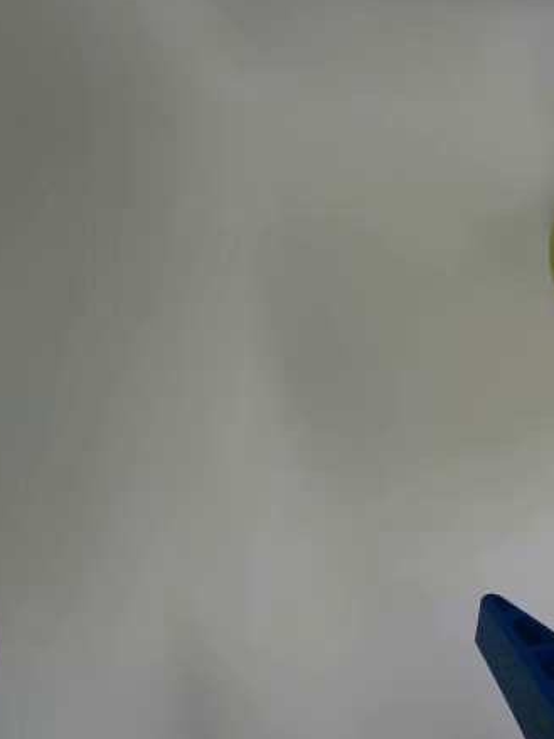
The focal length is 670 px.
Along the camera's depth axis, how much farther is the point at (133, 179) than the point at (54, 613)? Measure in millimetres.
104
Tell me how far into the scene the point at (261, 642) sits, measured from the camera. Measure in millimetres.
316
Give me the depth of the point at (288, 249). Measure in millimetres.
405
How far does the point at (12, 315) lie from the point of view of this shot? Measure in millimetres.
358
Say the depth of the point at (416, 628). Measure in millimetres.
333
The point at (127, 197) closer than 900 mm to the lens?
Yes.
